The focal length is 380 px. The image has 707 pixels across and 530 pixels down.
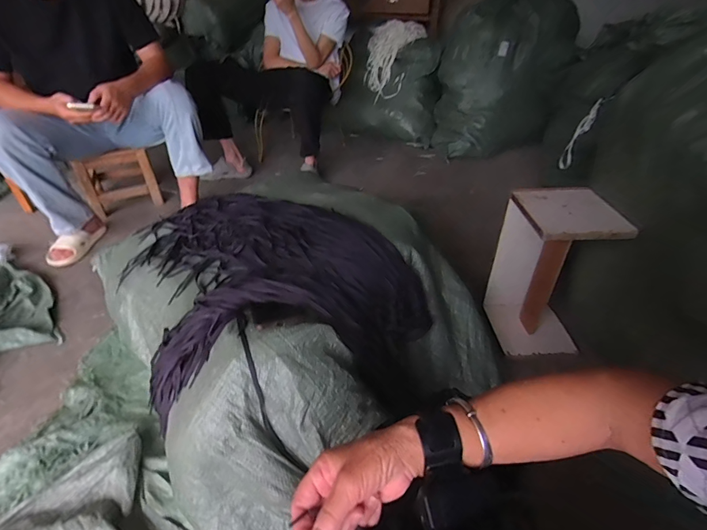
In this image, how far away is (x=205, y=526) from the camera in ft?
1.997

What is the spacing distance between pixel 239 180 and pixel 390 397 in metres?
1.757

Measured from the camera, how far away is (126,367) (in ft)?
3.531

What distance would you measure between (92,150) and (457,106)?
7.037ft

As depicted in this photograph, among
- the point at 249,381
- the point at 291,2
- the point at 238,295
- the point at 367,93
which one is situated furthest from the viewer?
the point at 367,93

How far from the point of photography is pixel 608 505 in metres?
0.726

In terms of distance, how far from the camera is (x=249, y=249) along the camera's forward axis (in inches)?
34.05

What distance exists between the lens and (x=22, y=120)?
1217mm

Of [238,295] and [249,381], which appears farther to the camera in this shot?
[238,295]

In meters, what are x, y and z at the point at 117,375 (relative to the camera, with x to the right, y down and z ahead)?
(-0.648, 0.304, 1.046)

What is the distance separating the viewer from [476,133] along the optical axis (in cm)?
265.1

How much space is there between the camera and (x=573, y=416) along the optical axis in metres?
0.335

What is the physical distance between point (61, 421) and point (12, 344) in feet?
1.179

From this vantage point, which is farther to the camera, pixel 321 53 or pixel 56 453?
pixel 321 53

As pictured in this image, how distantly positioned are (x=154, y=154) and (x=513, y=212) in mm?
1741

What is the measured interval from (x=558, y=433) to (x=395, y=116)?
255.9 cm

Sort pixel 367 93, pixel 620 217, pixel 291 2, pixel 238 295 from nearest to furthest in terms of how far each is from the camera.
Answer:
pixel 238 295 < pixel 620 217 < pixel 291 2 < pixel 367 93

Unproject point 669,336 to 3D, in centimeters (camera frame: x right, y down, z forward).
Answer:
(72.7, 16.3, 87.7)

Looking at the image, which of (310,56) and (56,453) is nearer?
(56,453)

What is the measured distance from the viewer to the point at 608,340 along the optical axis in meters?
1.023

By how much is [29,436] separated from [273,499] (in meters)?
0.706

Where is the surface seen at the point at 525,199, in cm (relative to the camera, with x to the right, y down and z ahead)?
(44.8, -17.2, 99.4)

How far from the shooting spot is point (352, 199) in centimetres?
104.0
